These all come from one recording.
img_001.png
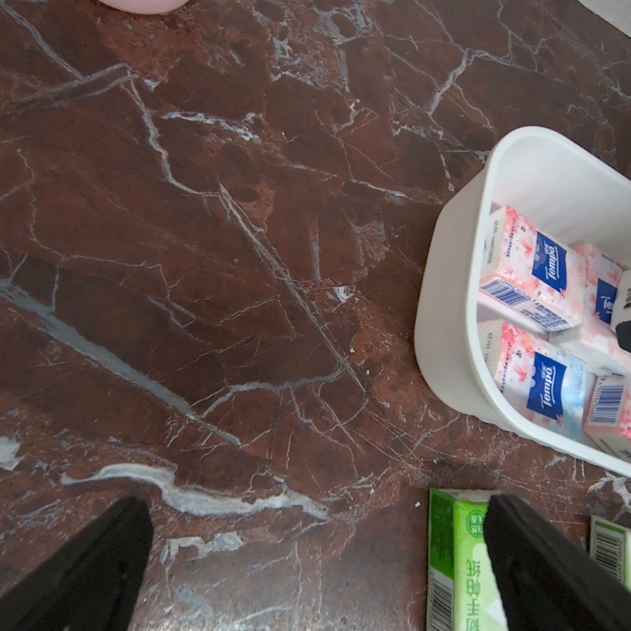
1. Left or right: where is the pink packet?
Right.
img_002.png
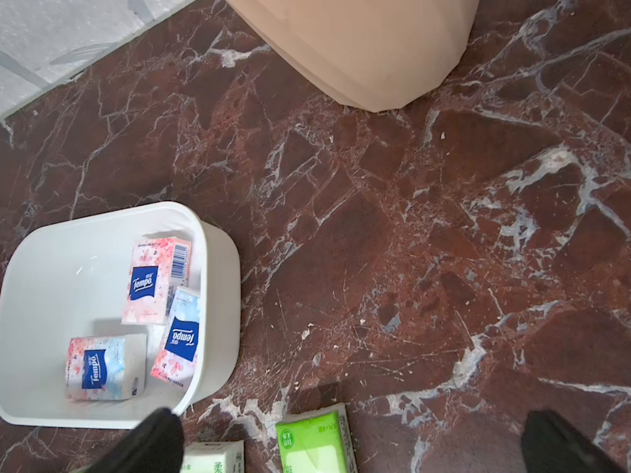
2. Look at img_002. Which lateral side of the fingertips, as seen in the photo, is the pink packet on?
Left.
